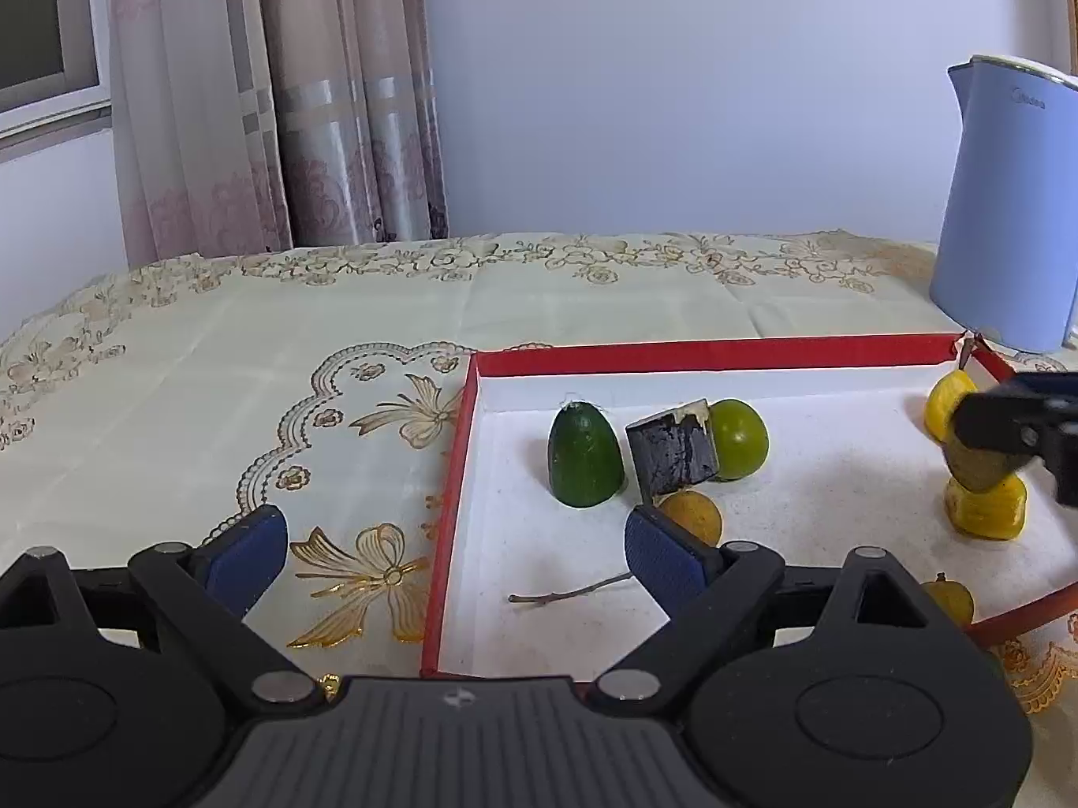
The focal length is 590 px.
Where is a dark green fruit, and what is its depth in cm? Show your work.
Location: (587, 467)
Edges: (580, 402), (588, 506)
Size in pixels = √((588 − 580)² + (506 − 402)²) = 104 px
Physical size ≈ 4.4 cm
Distance from the camera = focal length × physical size ÷ size in pixels = 590 × 4.4 ÷ 104 = 25.0 cm
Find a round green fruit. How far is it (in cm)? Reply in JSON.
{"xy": [740, 436], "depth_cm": 23.1}
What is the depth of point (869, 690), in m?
0.050
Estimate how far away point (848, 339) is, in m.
0.283
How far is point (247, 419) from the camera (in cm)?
33.1
